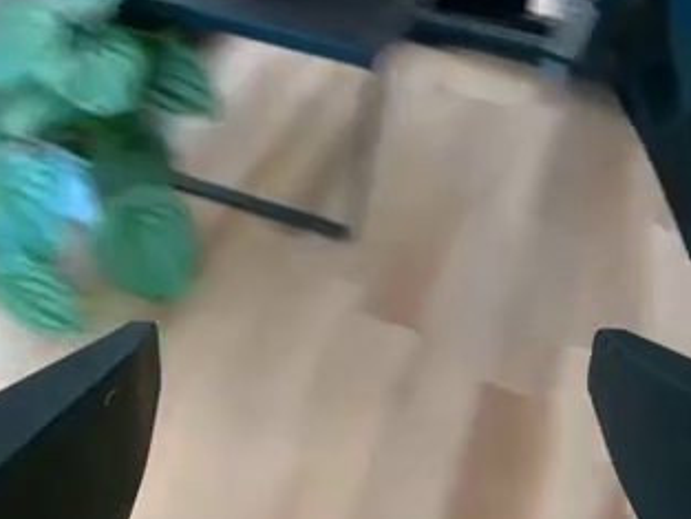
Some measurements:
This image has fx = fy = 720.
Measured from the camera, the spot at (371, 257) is 46.9cm away.
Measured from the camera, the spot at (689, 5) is 18.1cm away.
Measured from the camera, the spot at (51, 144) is 37.3cm away.
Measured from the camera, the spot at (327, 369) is 39.9cm away.
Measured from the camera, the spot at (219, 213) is 48.8cm away.
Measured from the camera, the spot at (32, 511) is 6.8cm away.
